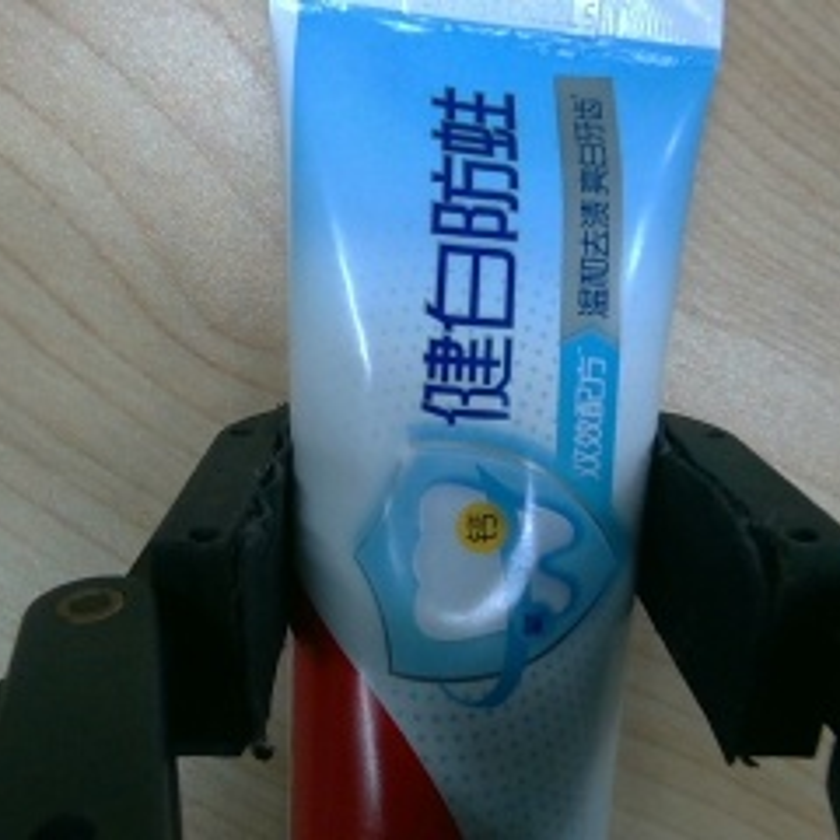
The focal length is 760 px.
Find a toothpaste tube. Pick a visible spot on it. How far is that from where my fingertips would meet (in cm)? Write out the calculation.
Where the fingertips would meet: at (464, 463), depth ≈ 11.2 cm
Toothpaste tube: at (495, 117), depth ≈ 9.3 cm
Ahead = object depth - fingertip depth = 9.3 - 11.2 = -1.9 cm
Right of the fingertips ≈ 0.2 cm
Down from the fingertips ≈ -4.4 cm
Total distance = sqrt(ahead^2 + right^2 + down^2) = sqrt((-1.9)^2 + 0.2^2 + (-4.4)^2) = 4.8 cm
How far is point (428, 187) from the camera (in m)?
0.090
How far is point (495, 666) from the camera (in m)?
0.073
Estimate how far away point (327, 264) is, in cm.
8.0
